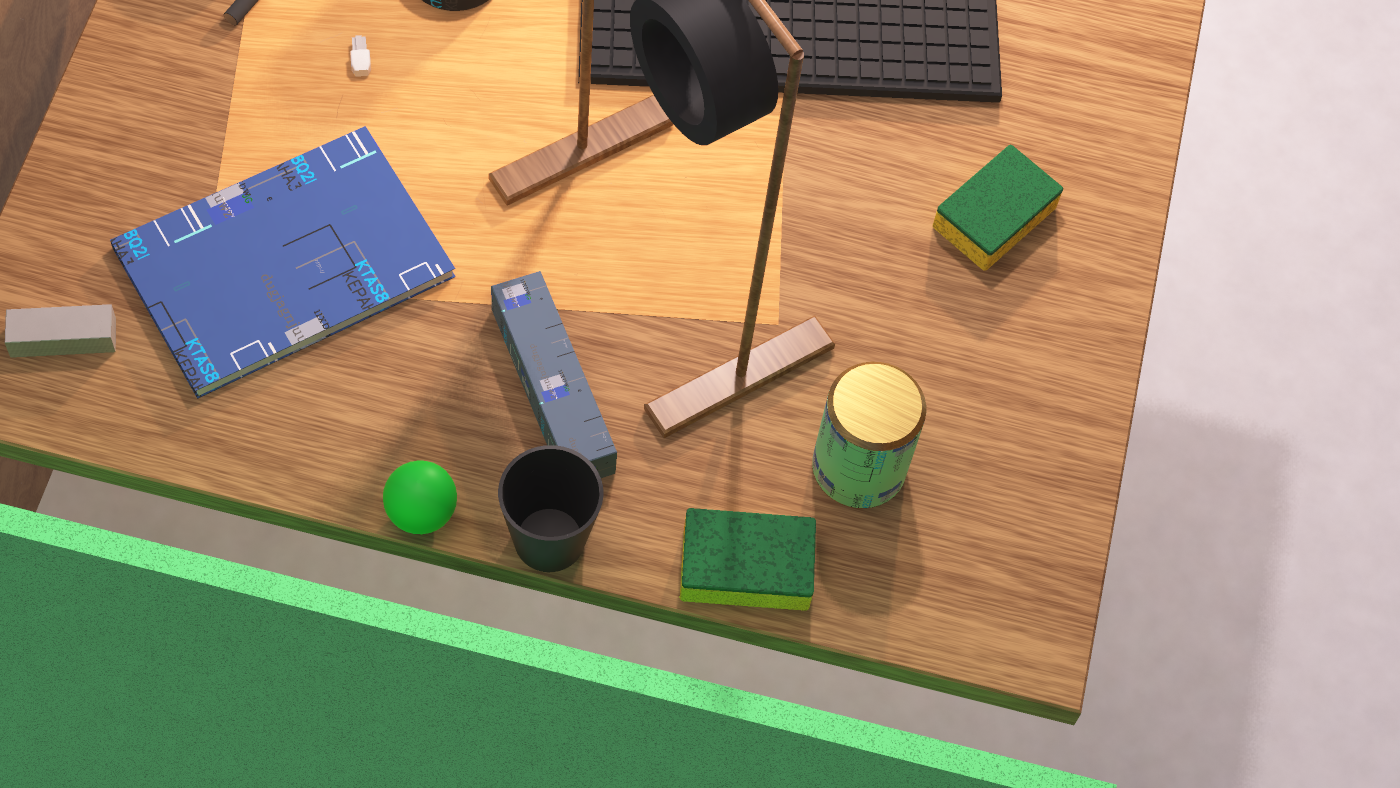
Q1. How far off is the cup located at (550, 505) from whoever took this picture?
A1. 1.82 meters.

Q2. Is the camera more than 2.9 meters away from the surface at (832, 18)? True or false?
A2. False.

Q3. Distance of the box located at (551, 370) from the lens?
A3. 1.84 meters.

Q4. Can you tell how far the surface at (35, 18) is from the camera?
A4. 2.16 meters.

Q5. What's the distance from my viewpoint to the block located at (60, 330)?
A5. 1.84 meters.

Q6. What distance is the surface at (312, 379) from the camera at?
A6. 1.86 meters.

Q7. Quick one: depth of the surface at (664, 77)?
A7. 1.61 meters.

